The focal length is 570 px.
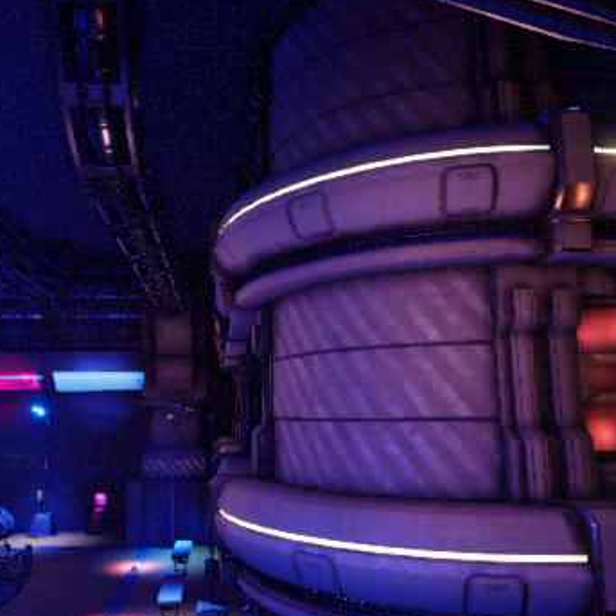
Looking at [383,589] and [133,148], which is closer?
[383,589]

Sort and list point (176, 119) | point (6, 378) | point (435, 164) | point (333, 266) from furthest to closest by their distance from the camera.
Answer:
point (6, 378) > point (176, 119) > point (333, 266) > point (435, 164)

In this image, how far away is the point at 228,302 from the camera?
33.7 feet

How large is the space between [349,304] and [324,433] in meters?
1.92

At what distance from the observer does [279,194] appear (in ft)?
27.2

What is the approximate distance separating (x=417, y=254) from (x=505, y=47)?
3.33 metres

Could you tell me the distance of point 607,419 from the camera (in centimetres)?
807

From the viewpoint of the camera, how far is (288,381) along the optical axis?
30.4ft

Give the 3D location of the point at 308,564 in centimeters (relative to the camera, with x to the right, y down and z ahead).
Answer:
(-3, 324, 715)

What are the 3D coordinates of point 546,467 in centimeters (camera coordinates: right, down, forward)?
(286, 195, 719)

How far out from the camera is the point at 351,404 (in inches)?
321

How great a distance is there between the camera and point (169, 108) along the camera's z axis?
1305 cm

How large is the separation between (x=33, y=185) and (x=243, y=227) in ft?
36.9

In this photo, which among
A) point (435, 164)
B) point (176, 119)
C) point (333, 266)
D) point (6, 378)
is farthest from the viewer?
point (6, 378)

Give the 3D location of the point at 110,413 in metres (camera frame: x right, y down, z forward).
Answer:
(-10.18, 5.45, 28.46)

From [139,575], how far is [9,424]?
12338 mm

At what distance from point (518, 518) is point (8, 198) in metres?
17.5

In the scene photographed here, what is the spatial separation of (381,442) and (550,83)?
5364 millimetres

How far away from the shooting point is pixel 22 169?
1581 centimetres

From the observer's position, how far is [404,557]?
260 inches

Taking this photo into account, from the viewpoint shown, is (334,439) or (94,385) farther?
(94,385)

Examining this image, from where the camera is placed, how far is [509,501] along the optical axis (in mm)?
7241

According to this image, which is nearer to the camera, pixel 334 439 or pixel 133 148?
pixel 334 439
